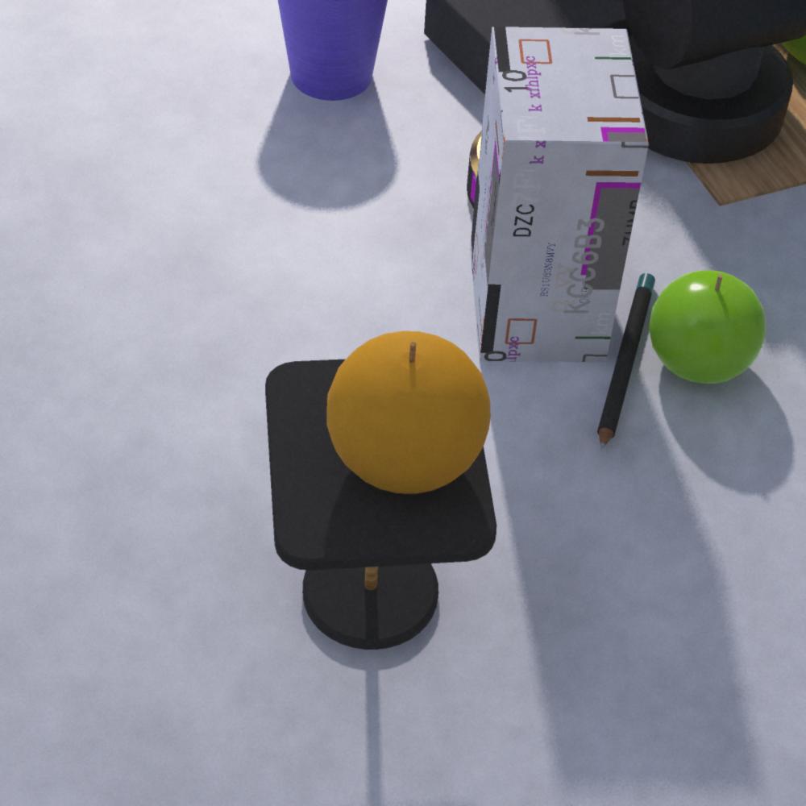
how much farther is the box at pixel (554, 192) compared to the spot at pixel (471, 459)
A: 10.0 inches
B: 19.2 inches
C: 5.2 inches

C: 5.2 inches

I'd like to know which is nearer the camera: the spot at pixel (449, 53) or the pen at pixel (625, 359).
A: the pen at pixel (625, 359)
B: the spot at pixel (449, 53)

A: the pen at pixel (625, 359)

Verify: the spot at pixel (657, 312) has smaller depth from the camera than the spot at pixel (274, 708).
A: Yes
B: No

B: No

